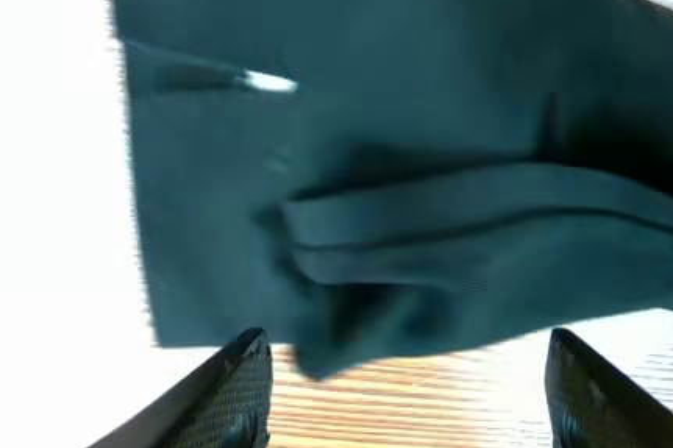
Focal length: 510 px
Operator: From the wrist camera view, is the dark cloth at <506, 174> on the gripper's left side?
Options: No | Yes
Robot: No
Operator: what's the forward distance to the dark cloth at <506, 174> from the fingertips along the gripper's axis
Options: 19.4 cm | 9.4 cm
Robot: 9.4 cm
